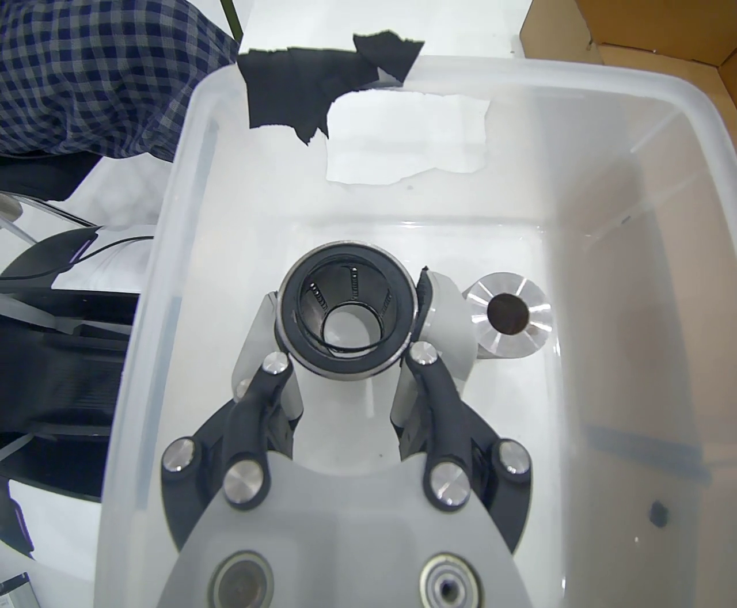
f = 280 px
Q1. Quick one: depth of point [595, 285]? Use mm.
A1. 137 mm

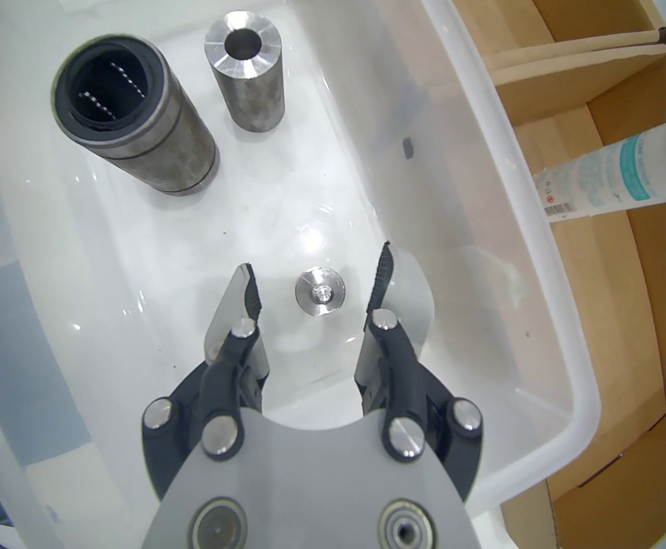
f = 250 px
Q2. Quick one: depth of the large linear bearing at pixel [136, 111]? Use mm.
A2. 96 mm

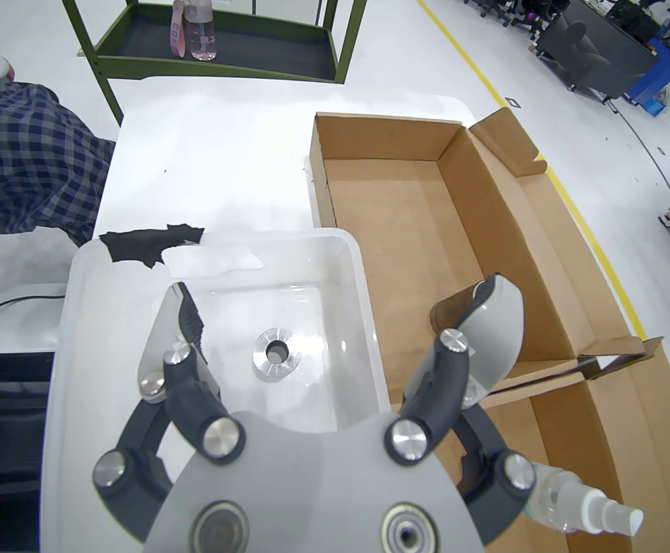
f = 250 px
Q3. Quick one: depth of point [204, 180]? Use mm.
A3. 316 mm

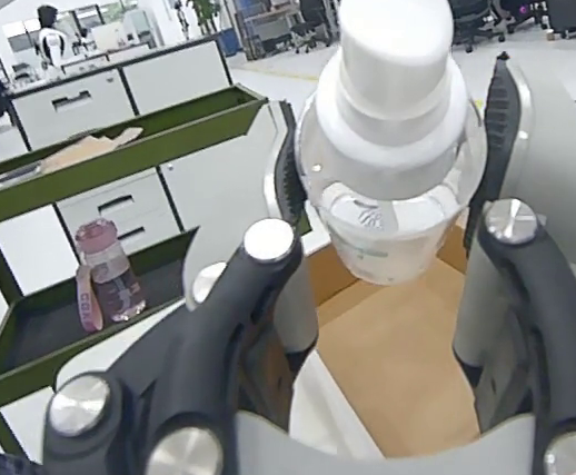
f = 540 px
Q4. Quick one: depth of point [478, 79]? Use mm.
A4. 3352 mm

